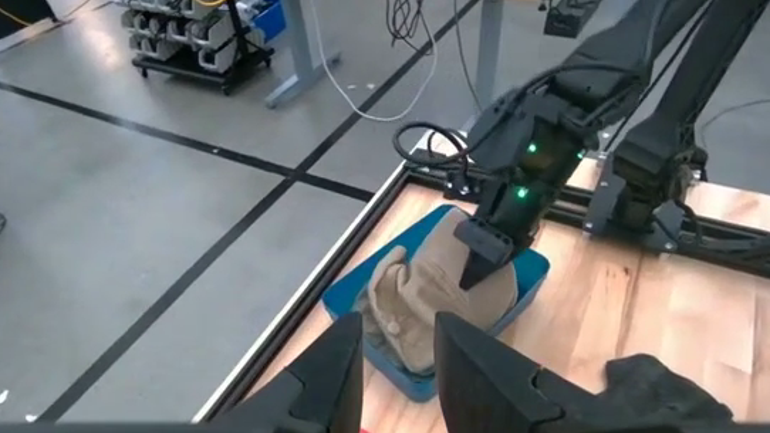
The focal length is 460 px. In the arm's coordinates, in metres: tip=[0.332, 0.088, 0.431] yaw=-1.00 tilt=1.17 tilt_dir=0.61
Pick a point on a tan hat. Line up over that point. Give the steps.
Tan hat: at (434, 291)
Spot straight below the gripper: below the picture
Gap right in the picture ≈ 0.046 m
Gap up in the picture ≈ 0.285 m
Picture right, in the arm's axes = (cos(yaw), sin(yaw)) = (cos(-1.00), sin(-1.00)) = (0.540, -0.841)
Picture up, in the arm's axes = (-sin(yaw), cos(yaw)) = (0.841, 0.540)
Move = gap right × picture right + gap up × picture up = 0.046 × (0.540, -0.841) + 0.285 × (0.841, 0.540) = (0.265, 0.115) m
Goal = tip + move = (0.332, 0.088) + (0.265, 0.115) = (0.597, 0.203) m
Length of the move = √(0.265² + 0.115²) = 0.289 m
Lined up already (within 0.02 m)? 0.289 ≥ 0.02, so no
